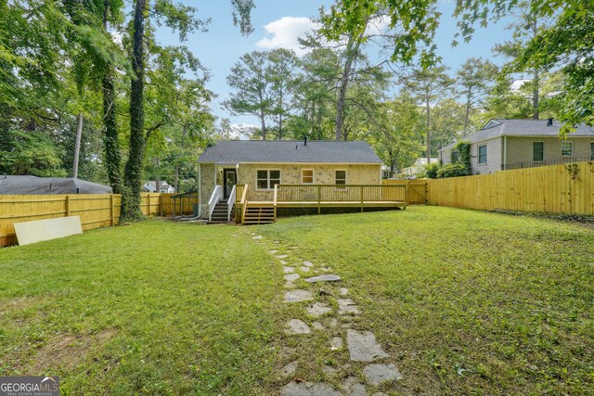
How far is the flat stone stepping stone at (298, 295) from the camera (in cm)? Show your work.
Endpoints: (284, 296), (312, 295)
True size ≈ 37.5 cm
Size in pixels = sqrt((312 - 284)^2 + (296 - 295)^2) = 28 px
Focal length ≈ 250 px
Distance from the camera = focal length * true size / size in pixels = 250 * 37.5 / 28 = 334.8 cm
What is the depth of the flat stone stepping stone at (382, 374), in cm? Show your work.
Endpoints: (364, 376), (397, 368)
True size ≈ 26.3 cm
Size in pixels = sqrt((397 - 364)^2 + (376 - 368)^2) = 34 px
Distance from the camera = focal length * true size / size in pixels = 250 * 26.3 / 34 = 193.4 cm
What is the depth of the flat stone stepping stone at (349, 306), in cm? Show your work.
Endpoints: (338, 311), (359, 311)
True size ≈ 25.4 cm
Size in pixels = 359 - 338 = 21 px
Distance from the camera = focal length * true size / size in pixels = 250 * 25.4 / 21 = 302.4 cm
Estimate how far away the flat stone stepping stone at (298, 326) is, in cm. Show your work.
Endpoints: (286, 327), (309, 327)
True size ≈ 23.5 cm
Size in pixels = 309 - 286 = 23 px
Distance from the camera = focal length * true size / size in pixels = 250 * 23.5 / 23 = 255.4 cm
